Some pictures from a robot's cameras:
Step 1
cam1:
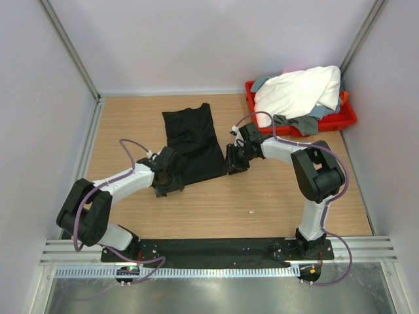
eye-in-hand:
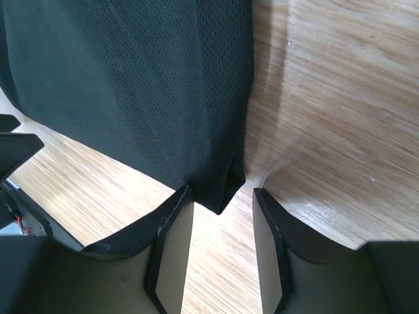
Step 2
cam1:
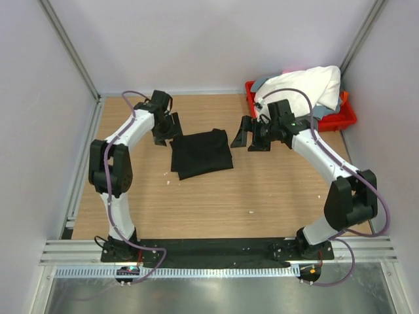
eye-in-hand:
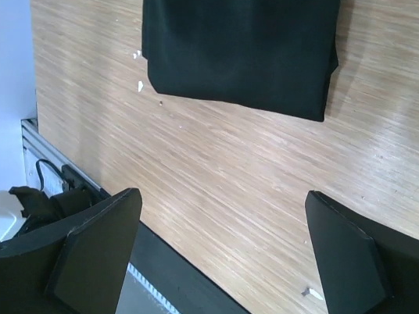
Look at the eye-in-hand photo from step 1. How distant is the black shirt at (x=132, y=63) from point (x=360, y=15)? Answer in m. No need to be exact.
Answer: 0.10
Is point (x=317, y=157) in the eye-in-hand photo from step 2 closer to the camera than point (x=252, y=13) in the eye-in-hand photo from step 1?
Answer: No.
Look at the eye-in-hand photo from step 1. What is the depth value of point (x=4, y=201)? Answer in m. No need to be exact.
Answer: 0.46
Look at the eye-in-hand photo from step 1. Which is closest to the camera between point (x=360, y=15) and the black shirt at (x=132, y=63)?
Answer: point (x=360, y=15)
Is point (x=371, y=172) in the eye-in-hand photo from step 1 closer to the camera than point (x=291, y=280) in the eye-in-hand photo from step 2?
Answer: Yes.
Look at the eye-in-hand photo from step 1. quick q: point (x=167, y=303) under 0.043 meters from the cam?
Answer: No.
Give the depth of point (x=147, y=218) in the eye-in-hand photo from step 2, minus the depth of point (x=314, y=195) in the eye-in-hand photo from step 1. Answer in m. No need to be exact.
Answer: 0.38
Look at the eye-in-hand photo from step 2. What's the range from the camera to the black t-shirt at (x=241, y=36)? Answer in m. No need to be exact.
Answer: 0.30
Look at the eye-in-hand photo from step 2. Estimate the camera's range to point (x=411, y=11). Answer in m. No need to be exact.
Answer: 0.21
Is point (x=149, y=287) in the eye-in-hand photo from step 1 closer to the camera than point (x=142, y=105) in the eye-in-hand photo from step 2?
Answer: Yes.
